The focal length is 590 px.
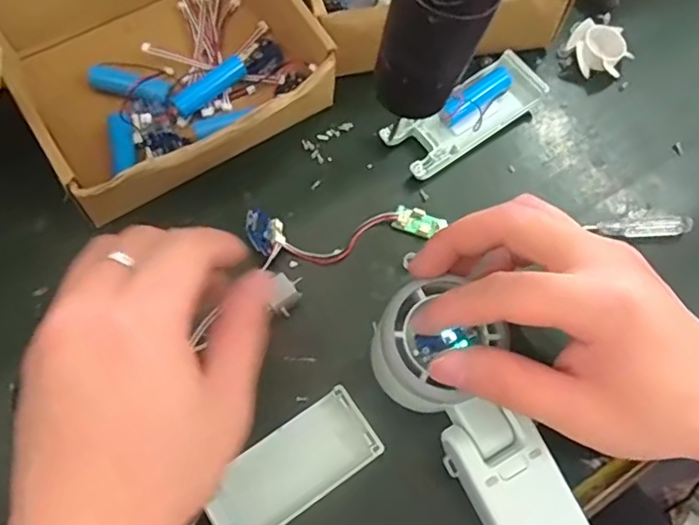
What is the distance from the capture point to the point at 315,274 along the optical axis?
33.1cm

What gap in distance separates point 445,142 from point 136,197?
0.181 meters

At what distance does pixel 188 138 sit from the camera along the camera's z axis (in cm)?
35.1

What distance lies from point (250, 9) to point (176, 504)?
31.6cm

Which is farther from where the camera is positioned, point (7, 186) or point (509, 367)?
point (7, 186)

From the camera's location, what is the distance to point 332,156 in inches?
14.16

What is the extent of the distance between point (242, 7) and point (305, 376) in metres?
0.250

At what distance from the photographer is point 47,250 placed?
12.84 inches

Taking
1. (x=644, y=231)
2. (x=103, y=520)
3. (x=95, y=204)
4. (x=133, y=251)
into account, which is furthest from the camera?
(x=644, y=231)

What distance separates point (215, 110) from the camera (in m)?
0.363

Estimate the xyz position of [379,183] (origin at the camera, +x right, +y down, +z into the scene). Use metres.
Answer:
(0.018, -0.048, 0.356)

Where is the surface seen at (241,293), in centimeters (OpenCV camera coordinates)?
(-4.5, 1.3, 24.4)

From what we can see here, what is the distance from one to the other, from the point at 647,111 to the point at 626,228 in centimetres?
24.5

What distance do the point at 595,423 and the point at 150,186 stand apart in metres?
0.236

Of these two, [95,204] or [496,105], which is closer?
[95,204]

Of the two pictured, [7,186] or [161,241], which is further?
[7,186]

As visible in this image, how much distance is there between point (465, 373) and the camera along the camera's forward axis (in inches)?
9.56

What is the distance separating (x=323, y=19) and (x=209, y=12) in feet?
0.324

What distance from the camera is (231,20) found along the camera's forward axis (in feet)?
1.280

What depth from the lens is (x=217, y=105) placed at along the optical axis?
0.363 meters

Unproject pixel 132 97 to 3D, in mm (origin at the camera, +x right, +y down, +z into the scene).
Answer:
(-132, -101, 357)

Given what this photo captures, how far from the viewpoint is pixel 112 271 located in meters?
0.213

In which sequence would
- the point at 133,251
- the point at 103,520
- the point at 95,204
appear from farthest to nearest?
the point at 95,204 > the point at 133,251 > the point at 103,520
